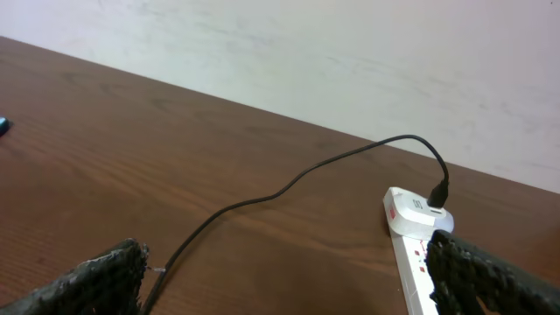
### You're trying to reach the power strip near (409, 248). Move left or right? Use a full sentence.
In the photo, the power strip near (409, 248) is found to the right of the gripper.

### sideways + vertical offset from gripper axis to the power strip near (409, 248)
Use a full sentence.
In the tool frame, pointing the fingers straight at the power strip near (409, 248) calls for a shift of 147 mm right and 156 mm down.

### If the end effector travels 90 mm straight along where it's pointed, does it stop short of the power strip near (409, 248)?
yes

